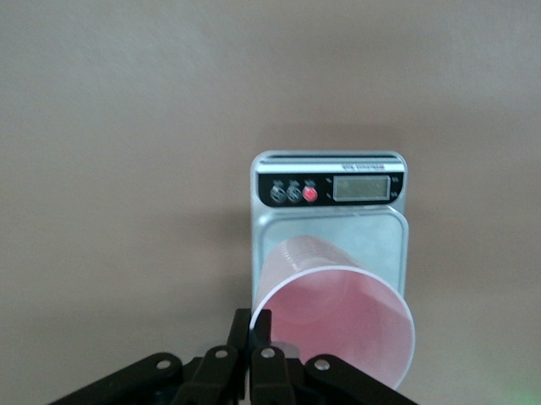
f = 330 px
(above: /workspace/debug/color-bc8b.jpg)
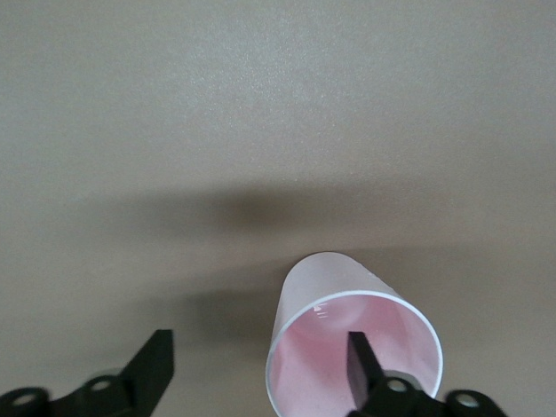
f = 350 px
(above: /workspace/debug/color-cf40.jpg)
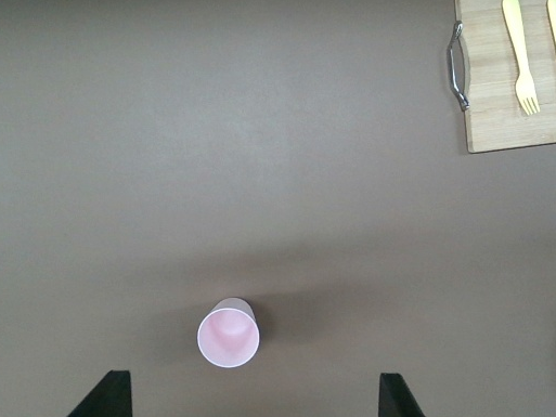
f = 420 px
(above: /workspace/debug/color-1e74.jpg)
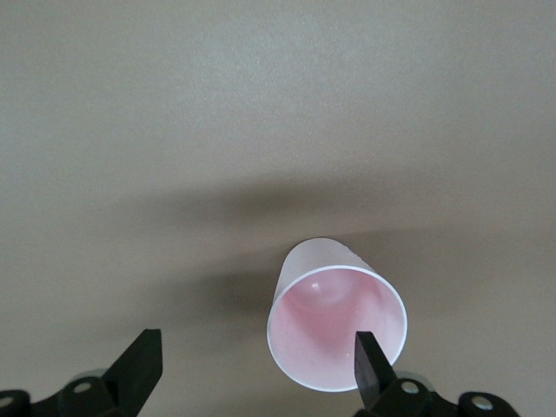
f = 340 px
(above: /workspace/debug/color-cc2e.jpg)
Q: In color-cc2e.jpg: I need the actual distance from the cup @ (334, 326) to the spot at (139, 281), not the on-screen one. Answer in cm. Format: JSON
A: {"answer_cm": 15.1}
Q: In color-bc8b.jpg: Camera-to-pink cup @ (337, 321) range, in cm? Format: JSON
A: {"answer_cm": 20.1}
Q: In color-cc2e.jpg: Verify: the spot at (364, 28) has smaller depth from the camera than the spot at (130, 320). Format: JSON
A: {"answer": true}
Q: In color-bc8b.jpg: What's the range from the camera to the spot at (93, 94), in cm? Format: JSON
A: {"answer_cm": 27.5}
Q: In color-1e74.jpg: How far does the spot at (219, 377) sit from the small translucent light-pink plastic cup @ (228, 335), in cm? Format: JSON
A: {"answer_cm": 7.3}
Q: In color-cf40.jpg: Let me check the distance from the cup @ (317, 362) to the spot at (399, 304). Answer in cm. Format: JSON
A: {"answer_cm": 6.2}
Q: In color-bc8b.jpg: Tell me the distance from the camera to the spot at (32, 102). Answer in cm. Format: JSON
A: {"answer_cm": 27.0}
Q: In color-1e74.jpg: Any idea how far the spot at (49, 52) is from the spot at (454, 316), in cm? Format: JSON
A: {"answer_cm": 67.1}
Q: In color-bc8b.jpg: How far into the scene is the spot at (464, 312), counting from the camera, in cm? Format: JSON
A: {"answer_cm": 37.8}
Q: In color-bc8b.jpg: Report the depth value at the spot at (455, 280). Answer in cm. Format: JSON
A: {"answer_cm": 36.7}
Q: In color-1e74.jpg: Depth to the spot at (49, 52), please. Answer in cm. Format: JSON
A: {"answer_cm": 55.9}
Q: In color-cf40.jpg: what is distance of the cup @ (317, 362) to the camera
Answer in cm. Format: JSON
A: {"answer_cm": 19.5}
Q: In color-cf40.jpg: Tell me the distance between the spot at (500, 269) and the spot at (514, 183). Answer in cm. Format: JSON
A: {"answer_cm": 5.8}
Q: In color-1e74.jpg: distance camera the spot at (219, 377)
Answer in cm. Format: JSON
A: {"answer_cm": 60.2}
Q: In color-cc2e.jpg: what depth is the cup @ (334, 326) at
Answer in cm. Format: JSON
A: {"answer_cm": 23.4}
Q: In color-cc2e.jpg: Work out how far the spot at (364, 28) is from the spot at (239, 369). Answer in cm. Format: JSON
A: {"answer_cm": 27.5}
